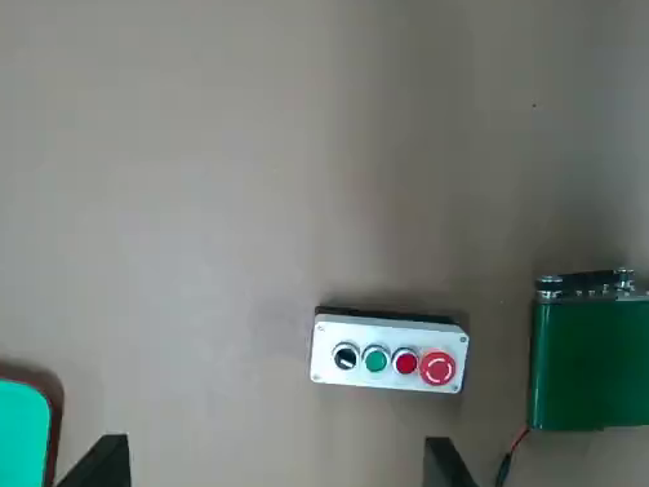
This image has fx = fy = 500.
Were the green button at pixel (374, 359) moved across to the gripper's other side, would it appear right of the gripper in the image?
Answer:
no
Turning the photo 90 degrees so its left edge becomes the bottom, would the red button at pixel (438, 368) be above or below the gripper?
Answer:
above
